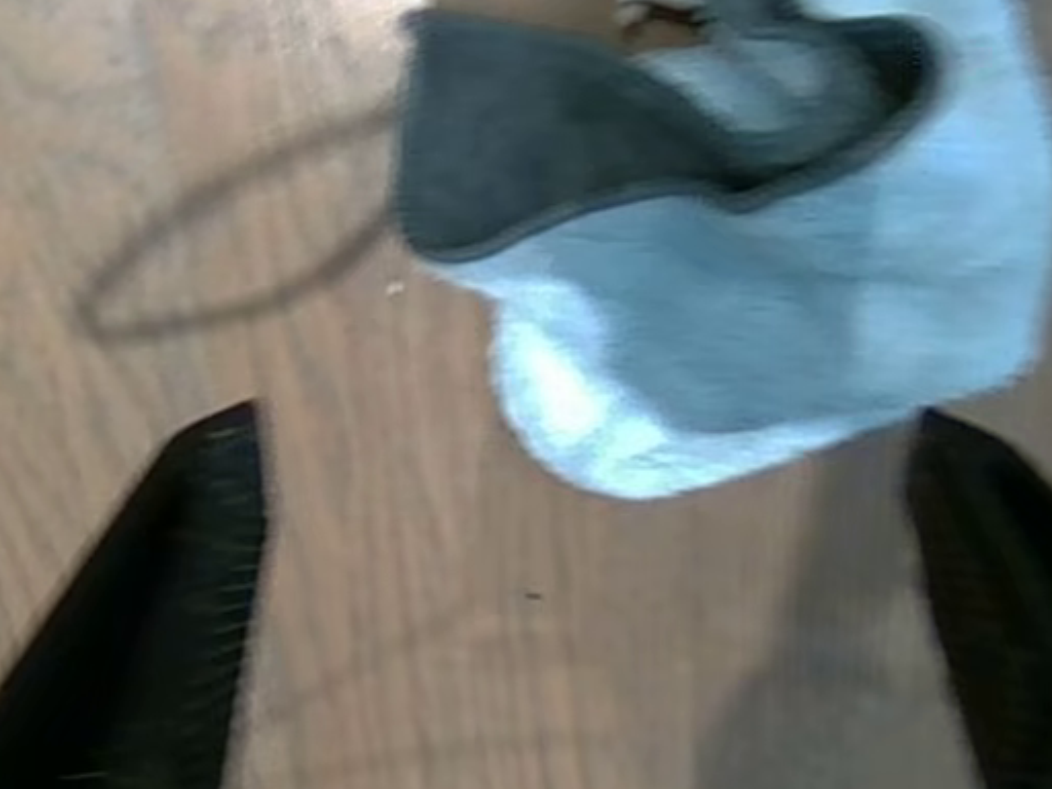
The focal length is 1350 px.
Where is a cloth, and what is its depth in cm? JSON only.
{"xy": [744, 214], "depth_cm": 25.9}
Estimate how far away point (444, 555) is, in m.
0.386
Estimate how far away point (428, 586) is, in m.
0.392
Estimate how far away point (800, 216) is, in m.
0.256
